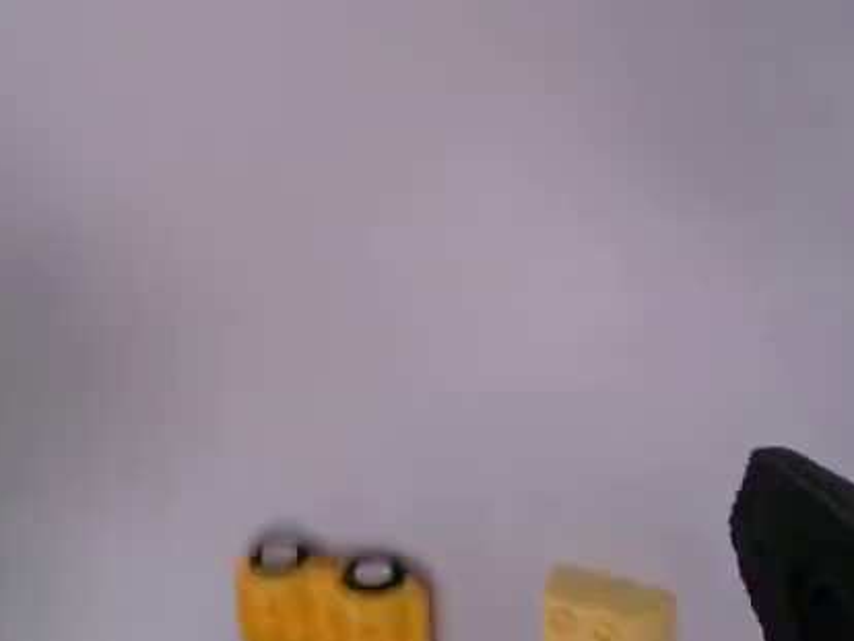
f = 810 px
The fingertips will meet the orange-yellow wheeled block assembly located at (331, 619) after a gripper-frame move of 1cm left, 25cm down and 17cm forward.
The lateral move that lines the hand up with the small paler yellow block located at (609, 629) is 10cm right.
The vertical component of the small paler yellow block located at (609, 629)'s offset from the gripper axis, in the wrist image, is 21cm down.
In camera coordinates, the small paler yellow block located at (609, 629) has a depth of 31cm.
